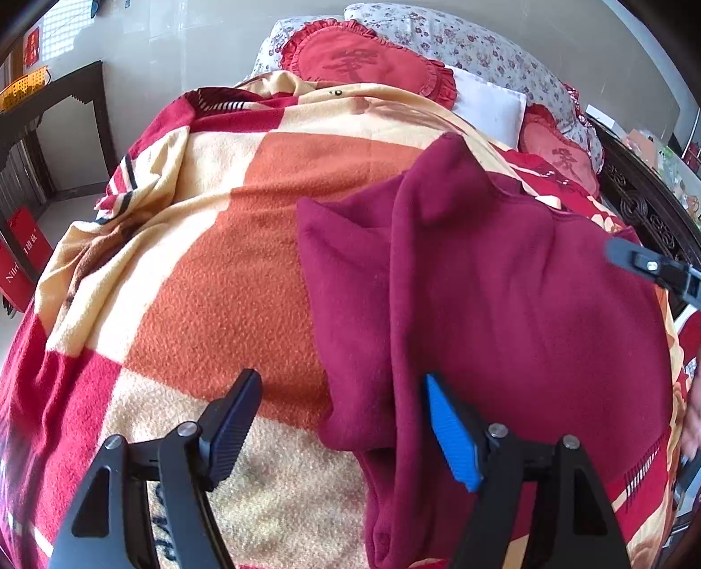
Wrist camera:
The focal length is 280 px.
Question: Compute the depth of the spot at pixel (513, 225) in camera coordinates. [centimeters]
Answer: 16

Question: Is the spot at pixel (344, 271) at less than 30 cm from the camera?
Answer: yes

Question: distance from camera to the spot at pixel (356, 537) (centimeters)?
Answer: 9

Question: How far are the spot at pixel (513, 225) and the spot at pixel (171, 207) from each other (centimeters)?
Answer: 25

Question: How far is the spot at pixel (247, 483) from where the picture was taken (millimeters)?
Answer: 91

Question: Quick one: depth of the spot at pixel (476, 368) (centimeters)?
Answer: 13

